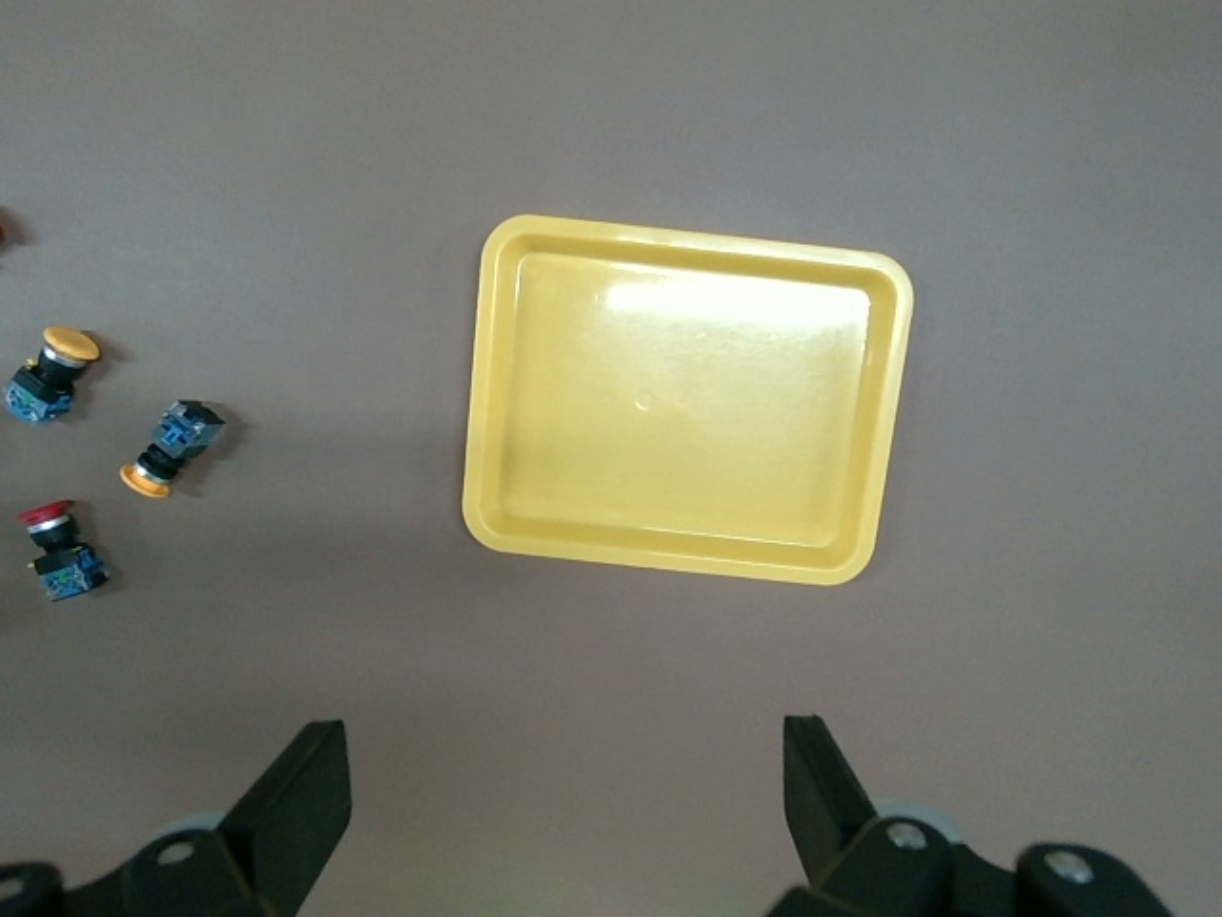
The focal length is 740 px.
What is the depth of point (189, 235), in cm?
59.1
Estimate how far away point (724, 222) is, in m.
0.580
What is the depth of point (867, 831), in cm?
10.8
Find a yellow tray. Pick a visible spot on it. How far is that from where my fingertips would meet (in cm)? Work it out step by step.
Where the fingertips would meet: pixel (566, 730), depth ≈ 16.4 cm
Yellow tray: pixel (684, 392), depth ≈ 60.2 cm
Ahead = object depth − fingertip depth = 60.2 − 16.4 = 43.8 cm
Right of the fingertips ≈ 6.7 cm
Down from the fingertips ≈ -11.6 cm
Distance = √(ahead² + right² + down²) = √(43.8² + 6.7² + (-11.6)²) = 45.8 cm
